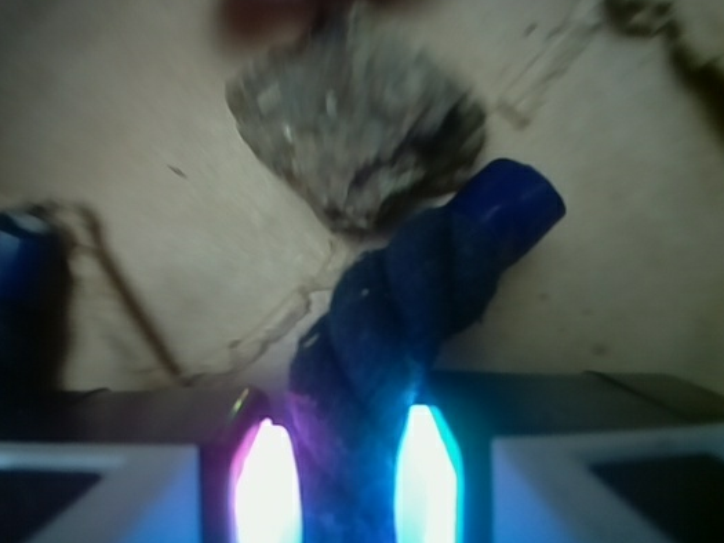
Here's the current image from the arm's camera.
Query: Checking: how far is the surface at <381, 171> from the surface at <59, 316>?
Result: approximately 7.1cm
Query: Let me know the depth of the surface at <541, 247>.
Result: approximately 8.6cm
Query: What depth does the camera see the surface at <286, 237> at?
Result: approximately 8.7cm
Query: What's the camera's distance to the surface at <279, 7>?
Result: approximately 8.8cm
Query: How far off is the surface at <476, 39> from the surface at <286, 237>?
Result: approximately 5.3cm
